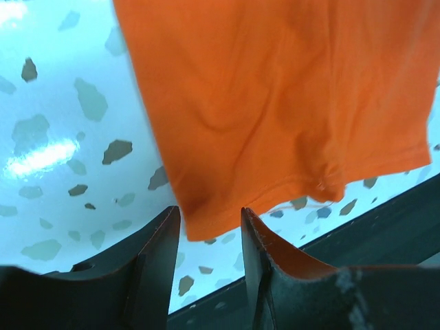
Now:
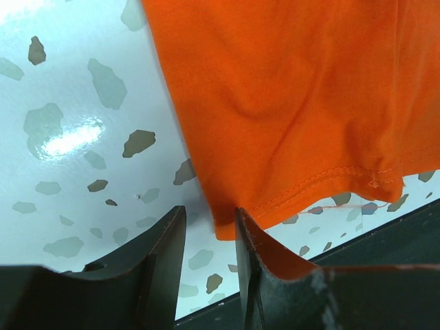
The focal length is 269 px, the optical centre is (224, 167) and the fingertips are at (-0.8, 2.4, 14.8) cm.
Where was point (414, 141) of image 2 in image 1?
[356, 152]
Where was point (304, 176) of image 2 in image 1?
[264, 182]
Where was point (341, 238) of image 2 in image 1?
[301, 240]
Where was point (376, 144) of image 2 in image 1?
[321, 153]
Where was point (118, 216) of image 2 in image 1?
[96, 219]
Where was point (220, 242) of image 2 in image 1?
[191, 243]
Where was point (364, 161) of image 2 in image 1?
[313, 168]
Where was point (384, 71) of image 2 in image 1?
[323, 93]
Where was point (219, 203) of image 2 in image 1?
[189, 207]
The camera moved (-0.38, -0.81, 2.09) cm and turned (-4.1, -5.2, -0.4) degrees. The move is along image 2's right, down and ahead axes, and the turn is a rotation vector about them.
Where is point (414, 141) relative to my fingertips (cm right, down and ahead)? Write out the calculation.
In image 1: (356, 152)
Lens distortion: small
Corrected for the turn = (356, 152) rotated by (4.1, 5.2, 0.4) degrees = (389, 132)
Disparity in x = 389 - 414 = -25 px
Pixels from centre = 389 - 224 = 165 px
Depth = (focal length · move right - pixels from centre · move ahead) / disparity = (269 · (-0.38) - 165 · 2.09) / (-25) = (-102.22 - 344.85) / (-25) = -447.07 / (-25) = 17.9 cm
Right of the camera ≈ 12.8 cm
Down from the camera ≈ -1.8 cm
From the fingertips = (right, down, depth) - fingertips = (12.8, -1.8, 17.9) - (-0.8, 2.4, 14.8) = (13.6, -4.2, 3.1) cm
Between the fingers? no
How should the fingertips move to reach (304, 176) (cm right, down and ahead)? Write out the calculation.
In image 1: (264, 182)
Lens distortion: small
Corrected for the turn = (264, 182) rotated by (4.1, 5.2, 0.4) degrees = (289, 163)
Disparity in x = 289 - 304 = -15 px
Pixels from centre = 289 - 224 = 65 px
Depth = (focal length · move right - pixels from centre · move ahead) / disparity = (269 · (-0.38) - 65 · 2.09) / (-15) = (-102.22 - 135.85) / (-15) = -238.07 / (-15) = 15.9 cm
Right of the camera = (x - centre x) · depth / focal length = (304 - 224) · 15.9 / 269 = 4.7 cm
Down from the camera = (y - centre y) · depth / focal length = (176 - 167) · 15.9 / 269 = 0.5 cm
From the fingertips = (right, down, depth) - fingertips = (4.7, 0.5, 15.9) - (-0.8, 2.4, 14.8) = (5.5, -1.9, 1.1) cm
Between the fingers? no
